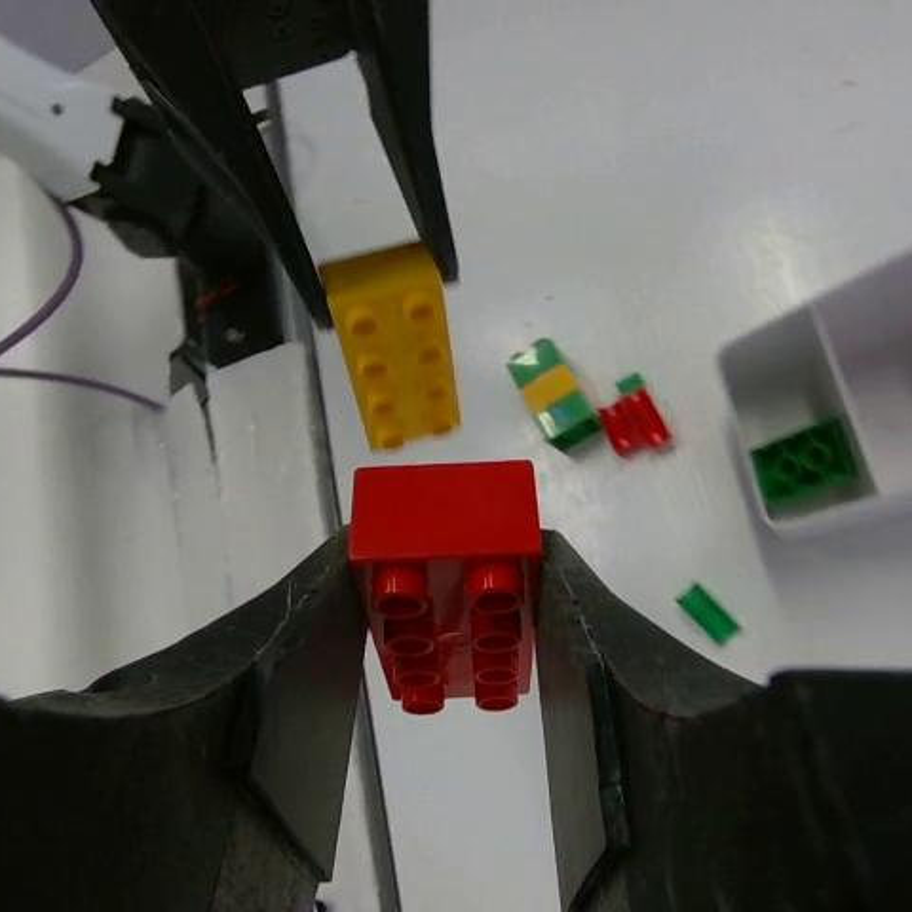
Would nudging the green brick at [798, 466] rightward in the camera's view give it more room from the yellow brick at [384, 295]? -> yes
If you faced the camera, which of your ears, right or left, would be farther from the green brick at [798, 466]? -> right
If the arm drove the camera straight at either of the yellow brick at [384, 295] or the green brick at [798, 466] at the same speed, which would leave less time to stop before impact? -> the yellow brick
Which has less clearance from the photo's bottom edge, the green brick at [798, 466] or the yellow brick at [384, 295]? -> the green brick
